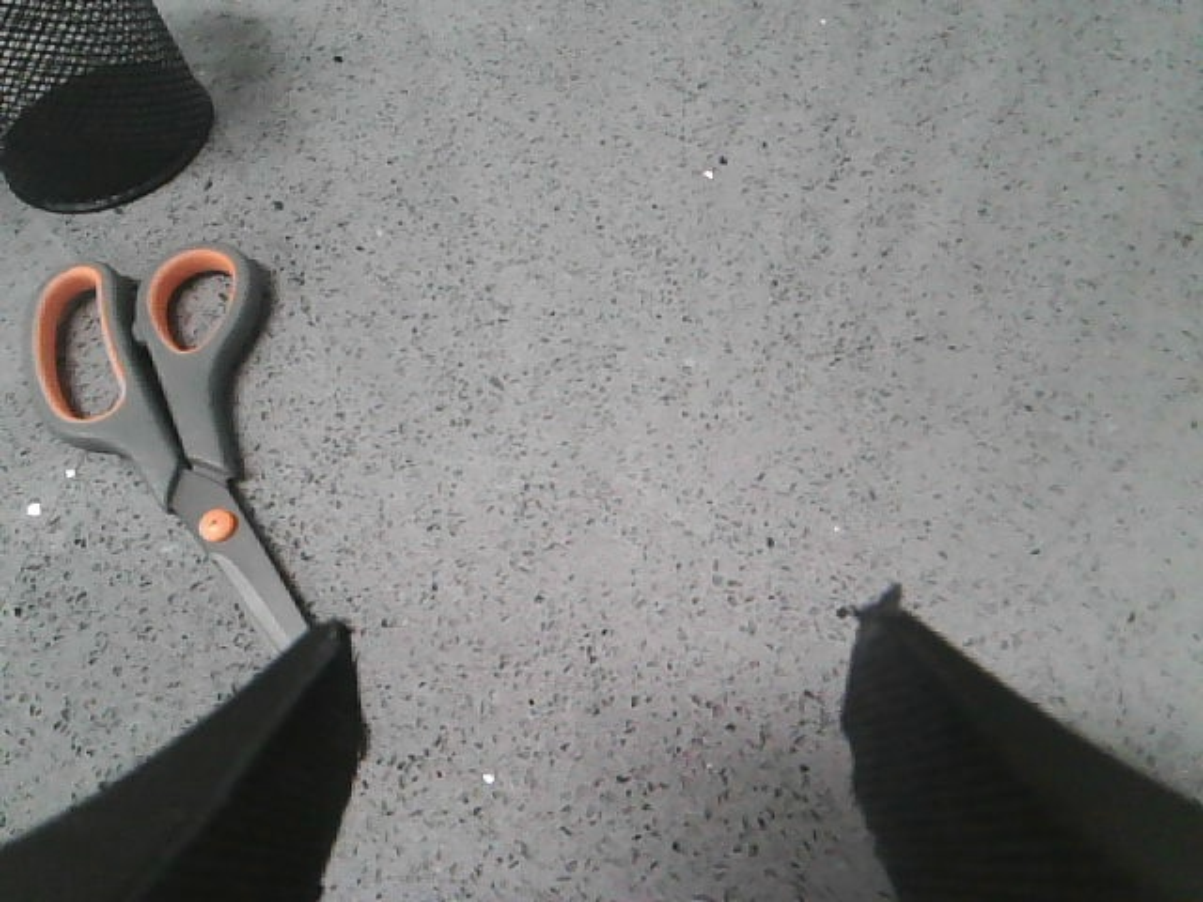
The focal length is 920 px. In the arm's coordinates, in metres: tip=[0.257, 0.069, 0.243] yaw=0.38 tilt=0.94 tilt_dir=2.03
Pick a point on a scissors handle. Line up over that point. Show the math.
Scissors handle: pixel (132, 431)
Where the gripper would land: (673, 849)
Gap right in the picture ≈ -0.158 m
Gap up in the picture ≈ 0.124 m
Picture right, in the arm's axes = (cos(yaw), sin(yaw)) = (cos(0.38), sin(0.38)) = (0.929, 0.371)
Picture up, in the arm's axes = (-sin(yaw), cos(yaw)) = (-0.371, 0.929)
Move = gap right * picture right + gap up * picture up = -0.158 * (0.929, 0.371) + 0.124 * (-0.371, 0.929) = (-0.193, 0.057) m
Goal = tip + move = (0.257, 0.069) + (-0.193, 0.057) = (0.064, 0.126) m
Length of the move = sqrt((-0.193)^2 + 0.057^2) = 0.201 m
Lined up already (within 0.02 m)? 0.201 >= 0.02, so no
